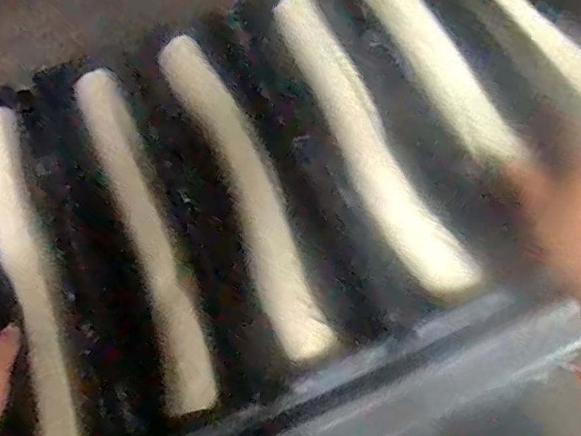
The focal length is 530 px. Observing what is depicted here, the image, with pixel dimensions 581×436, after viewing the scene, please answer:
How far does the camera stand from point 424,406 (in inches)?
26.75

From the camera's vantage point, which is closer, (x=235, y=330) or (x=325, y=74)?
(x=235, y=330)

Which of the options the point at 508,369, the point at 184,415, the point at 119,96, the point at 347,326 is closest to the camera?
the point at 184,415

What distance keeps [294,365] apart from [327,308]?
0.055 metres

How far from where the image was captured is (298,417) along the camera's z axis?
414mm

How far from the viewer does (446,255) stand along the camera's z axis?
17.66 inches

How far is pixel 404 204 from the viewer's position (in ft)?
1.553

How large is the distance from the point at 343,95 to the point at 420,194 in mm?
128

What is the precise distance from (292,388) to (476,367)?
0.368 meters

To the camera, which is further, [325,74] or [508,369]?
[508,369]

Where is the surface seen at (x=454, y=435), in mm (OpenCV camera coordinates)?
(211, 280, 674)

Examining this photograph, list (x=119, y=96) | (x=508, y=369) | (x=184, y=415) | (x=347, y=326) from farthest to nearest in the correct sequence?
(x=508, y=369)
(x=119, y=96)
(x=347, y=326)
(x=184, y=415)

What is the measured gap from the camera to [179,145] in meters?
0.489

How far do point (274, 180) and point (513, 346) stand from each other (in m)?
0.406

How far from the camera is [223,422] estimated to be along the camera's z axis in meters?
0.397

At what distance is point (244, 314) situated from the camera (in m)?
0.430

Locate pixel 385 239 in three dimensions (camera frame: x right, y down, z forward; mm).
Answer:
(82, 19, 460)

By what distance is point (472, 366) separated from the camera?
686 millimetres

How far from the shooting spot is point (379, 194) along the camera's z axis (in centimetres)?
47.8

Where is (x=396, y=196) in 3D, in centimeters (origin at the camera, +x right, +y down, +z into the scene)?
(9.5, -1.9, 47.8)

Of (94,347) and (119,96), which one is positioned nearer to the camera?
(94,347)

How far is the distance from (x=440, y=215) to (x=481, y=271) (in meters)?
0.061

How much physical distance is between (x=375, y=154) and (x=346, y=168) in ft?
0.101
